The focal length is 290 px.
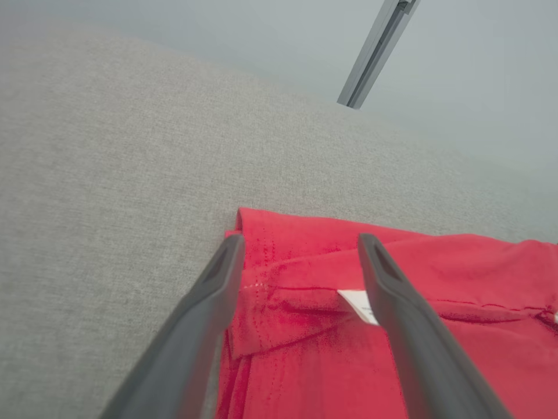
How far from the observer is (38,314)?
12.9 centimetres

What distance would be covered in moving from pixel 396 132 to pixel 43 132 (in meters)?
0.368

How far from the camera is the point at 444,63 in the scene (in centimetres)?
61.7

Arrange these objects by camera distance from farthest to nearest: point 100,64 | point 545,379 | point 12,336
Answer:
point 100,64
point 545,379
point 12,336

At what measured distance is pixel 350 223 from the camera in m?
0.194

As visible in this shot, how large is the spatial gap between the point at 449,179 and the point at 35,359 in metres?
0.375

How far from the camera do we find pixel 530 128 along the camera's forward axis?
0.722 m

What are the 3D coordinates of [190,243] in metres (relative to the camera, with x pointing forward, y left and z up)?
(0.168, 0.050, -0.019)

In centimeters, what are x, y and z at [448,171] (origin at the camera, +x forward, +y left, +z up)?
(33.8, -21.0, 4.7)

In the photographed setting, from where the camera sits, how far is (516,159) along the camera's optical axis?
80.2 cm

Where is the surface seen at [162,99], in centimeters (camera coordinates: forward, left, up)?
(25.2, 10.0, 9.5)

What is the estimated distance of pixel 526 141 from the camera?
0.753m

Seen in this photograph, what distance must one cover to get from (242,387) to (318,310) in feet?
0.154

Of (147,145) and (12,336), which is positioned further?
(147,145)

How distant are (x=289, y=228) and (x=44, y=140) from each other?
163mm

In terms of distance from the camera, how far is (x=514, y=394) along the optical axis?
0.517 feet

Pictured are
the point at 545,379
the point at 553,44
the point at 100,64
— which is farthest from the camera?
the point at 553,44

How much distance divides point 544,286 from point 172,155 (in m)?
0.310

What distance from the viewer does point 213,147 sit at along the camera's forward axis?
0.228 m

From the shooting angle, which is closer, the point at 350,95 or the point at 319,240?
the point at 319,240

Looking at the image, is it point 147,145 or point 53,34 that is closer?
point 147,145

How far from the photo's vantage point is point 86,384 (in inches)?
4.71

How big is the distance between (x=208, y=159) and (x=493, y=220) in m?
0.300
